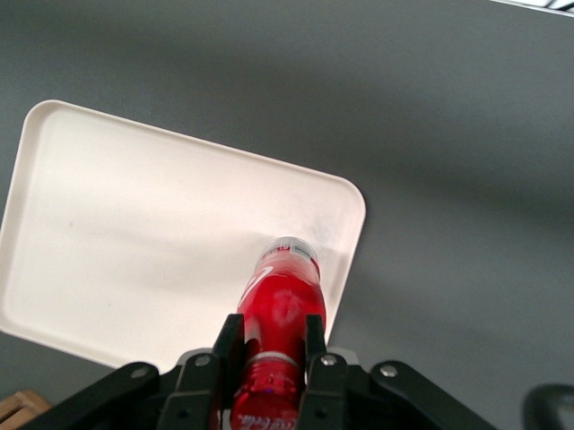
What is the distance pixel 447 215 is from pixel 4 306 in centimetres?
49.5

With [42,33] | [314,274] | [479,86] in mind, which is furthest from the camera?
[42,33]

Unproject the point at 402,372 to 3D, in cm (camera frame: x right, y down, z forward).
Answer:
(3.2, 4.5, 9.9)

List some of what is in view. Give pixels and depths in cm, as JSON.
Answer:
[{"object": "coke bottle", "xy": [280, 309], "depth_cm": 16.6}]

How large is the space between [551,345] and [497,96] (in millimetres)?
260

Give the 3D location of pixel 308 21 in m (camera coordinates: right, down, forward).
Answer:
(0.017, -0.197, 0.348)

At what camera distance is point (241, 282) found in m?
0.368

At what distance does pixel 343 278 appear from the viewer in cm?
36.0

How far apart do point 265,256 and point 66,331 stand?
0.282m

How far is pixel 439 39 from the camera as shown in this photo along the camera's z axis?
1.120 ft

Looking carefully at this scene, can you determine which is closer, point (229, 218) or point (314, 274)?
point (314, 274)

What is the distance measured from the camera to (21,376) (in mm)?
392

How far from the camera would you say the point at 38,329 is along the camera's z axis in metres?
0.386

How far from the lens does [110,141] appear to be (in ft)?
1.210

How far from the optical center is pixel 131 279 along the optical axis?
0.376 metres

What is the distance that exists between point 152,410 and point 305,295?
0.355 ft

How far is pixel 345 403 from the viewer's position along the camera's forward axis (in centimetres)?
8.2

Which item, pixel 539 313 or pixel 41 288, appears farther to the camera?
pixel 41 288
